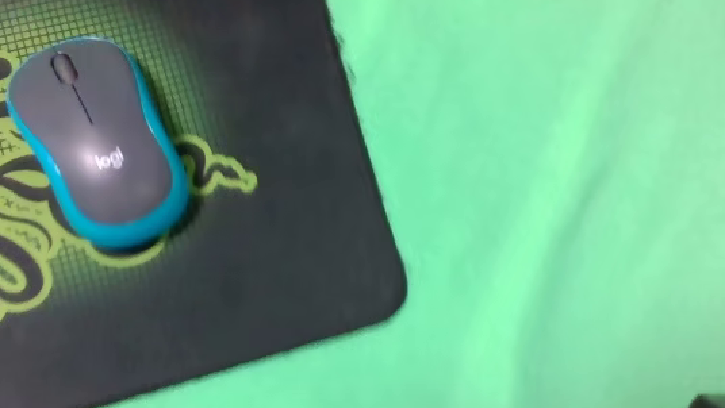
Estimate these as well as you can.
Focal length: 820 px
I'd like to know the width of the mouse at <80, 102>.
Answer:
Roughly 5.1 centimeters
How far is the mouse at <80, 102> from me, looking through this camera?
Answer:
Roughly 33.0 centimeters
If you measured the mouse at <80, 102> with a tape, what would you get along its longest side?
Answer:
Roughly 9.0 centimeters
